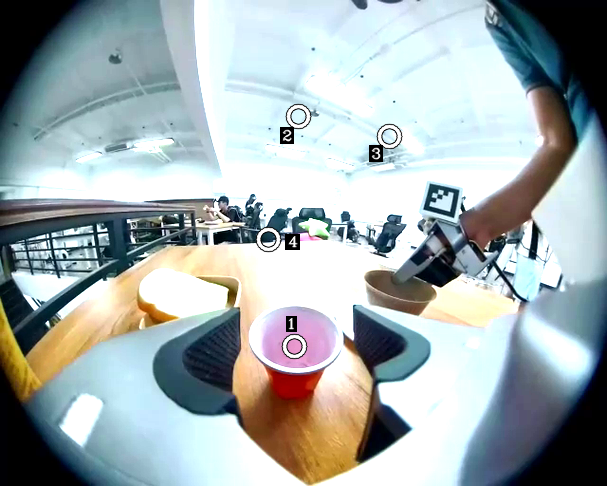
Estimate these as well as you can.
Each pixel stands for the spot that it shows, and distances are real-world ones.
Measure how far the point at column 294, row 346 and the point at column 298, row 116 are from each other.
Estimated: 4.59 meters.
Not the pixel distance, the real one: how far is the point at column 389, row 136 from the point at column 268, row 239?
Close to 4.81 meters.
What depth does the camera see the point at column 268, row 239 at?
The camera is 2.09 meters from the point at column 268, row 239.
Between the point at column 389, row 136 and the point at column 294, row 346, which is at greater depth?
The point at column 389, row 136 is the farther one.
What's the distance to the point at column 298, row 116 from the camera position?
It's 3.16 meters away.
